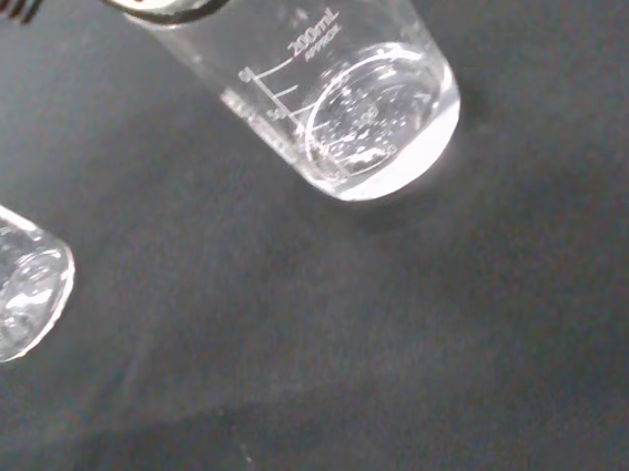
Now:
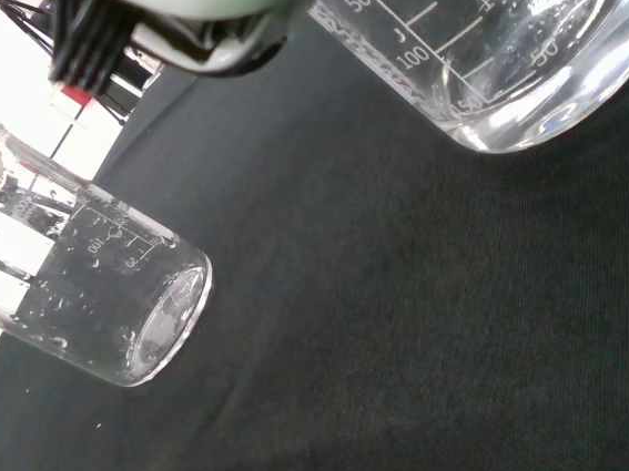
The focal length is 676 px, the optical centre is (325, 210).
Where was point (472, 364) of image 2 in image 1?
[342, 350]
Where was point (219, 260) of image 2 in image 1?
[77, 248]
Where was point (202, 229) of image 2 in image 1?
[41, 212]
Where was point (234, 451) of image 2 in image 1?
[145, 414]
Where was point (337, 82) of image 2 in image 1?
[180, 91]
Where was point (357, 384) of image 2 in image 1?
[254, 362]
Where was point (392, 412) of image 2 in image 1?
[286, 382]
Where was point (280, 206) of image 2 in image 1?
[140, 205]
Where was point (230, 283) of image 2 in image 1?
[97, 271]
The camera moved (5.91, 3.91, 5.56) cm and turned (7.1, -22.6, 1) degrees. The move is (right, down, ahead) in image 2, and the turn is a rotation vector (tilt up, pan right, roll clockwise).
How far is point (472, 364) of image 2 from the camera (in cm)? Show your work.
Same point in image 1: (342, 350)
Lens distortion: small
With the camera's turn undone = (342, 350) rotated by (-7.1, 22.6, -1) degrees = (637, 457)
Disparity in x = 637 - 472 = 165 px
Pixels from centre = 637 - 325 = 312 px
Depth = (focal length * move right - pixels from centre * move ahead) / disparity = (676 * 5.91 - 312 * 5.56) / 165 = (3995.16 - 1734.72) / 165 = 2260.44 / 165 = 13.7 cm
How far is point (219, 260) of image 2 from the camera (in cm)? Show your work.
Same point in image 1: (77, 248)
Lens distortion: small
With the camera's turn undone = (77, 248) rotated by (-7.1, 22.6, -1) degrees = (354, 331)
Disparity in x = 354 - 219 = 135 px
Pixels from centre = 354 - 325 = 29 px
Depth = (focal length * move right - pixels from centre * move ahead) / disparity = (676 * 5.91 - 29 * 5.56) / 135 = (3995.16 - 161.24) / 135 = 3833.92 / 135 = 28.4 cm
